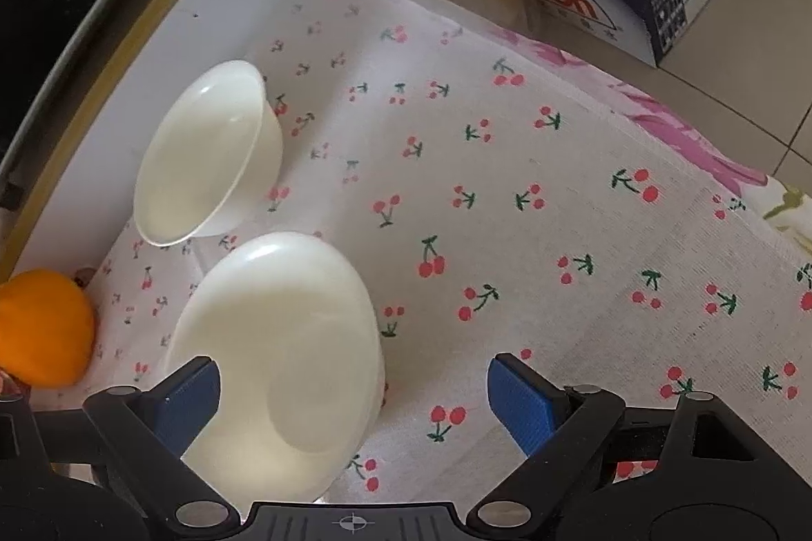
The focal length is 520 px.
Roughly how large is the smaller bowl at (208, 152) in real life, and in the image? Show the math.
Physical size ≈ 10.9 cm
Edge pixels: (165, 247), (260, 74)
Apparent size = √((260 − 165)² + (247 − 74)²) = 197 px
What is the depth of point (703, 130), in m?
0.441
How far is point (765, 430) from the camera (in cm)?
11.5
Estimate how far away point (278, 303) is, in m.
0.234
